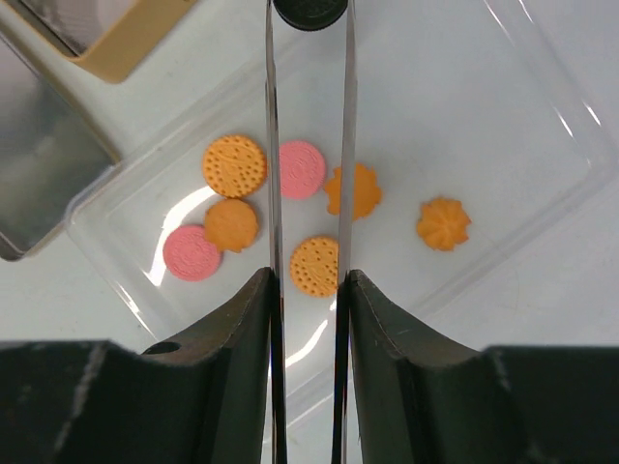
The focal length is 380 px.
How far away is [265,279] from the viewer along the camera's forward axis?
126mm

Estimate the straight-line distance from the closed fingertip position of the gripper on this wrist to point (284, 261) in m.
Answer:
0.16

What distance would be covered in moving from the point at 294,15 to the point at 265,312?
17.8 centimetres

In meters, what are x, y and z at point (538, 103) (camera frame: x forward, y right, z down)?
(0.298, 0.178, -0.104)

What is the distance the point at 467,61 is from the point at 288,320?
250 mm

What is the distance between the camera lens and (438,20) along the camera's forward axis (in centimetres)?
29.0

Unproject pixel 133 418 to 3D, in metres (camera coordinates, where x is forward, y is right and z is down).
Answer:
(0.031, -0.015, 0.015)

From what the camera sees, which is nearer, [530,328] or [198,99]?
[198,99]

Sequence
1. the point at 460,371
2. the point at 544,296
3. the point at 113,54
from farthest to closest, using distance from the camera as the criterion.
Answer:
the point at 544,296 > the point at 113,54 > the point at 460,371

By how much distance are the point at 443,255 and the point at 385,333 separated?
0.24 metres

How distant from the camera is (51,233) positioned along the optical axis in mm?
297

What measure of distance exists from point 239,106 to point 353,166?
3.94 inches

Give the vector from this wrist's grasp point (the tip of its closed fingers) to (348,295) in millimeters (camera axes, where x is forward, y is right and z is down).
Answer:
(-37, 11, 1)

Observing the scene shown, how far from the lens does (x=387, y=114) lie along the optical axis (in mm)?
296

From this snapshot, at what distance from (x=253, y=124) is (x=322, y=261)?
0.12m

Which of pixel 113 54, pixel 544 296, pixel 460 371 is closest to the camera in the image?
pixel 460 371

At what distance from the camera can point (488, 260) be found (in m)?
0.31

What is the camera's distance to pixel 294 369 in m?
0.32

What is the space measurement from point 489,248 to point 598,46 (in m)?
0.18

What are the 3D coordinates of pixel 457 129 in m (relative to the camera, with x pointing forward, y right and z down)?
(0.298, 0.114, -0.084)

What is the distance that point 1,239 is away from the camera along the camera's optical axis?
29.4cm

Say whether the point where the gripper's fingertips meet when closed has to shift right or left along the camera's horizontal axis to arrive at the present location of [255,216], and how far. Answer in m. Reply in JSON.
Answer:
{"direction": "left", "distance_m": 0.043}

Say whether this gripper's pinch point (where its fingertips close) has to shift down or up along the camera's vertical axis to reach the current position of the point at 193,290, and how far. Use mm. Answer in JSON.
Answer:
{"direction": "down", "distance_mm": 28}

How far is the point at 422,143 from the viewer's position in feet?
0.98

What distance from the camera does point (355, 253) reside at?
0.31 m

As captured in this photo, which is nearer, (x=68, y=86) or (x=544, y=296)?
(x=68, y=86)
